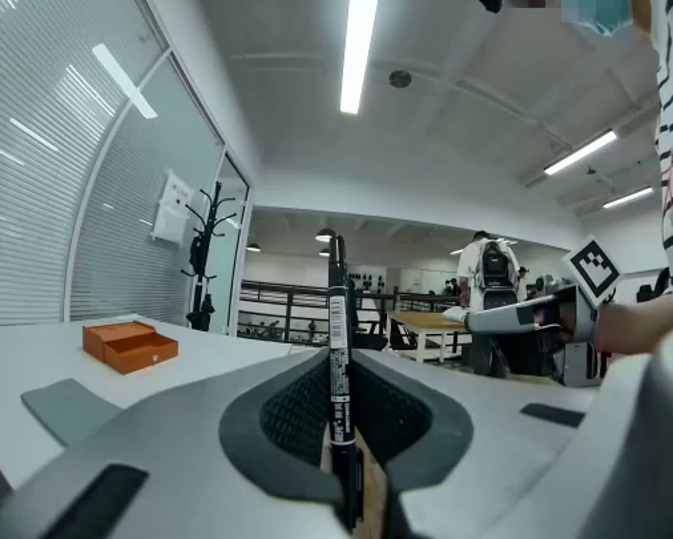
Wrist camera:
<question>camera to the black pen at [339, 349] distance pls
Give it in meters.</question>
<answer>0.103 m</answer>
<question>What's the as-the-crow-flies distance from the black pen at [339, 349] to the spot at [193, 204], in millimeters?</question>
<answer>1861 mm</answer>
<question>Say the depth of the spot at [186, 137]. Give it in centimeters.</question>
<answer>114.3 cm</answer>
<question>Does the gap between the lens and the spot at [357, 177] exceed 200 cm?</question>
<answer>yes</answer>
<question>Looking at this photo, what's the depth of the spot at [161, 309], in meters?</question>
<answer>1.197 m</answer>
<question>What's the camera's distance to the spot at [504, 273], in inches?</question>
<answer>53.2 in</answer>
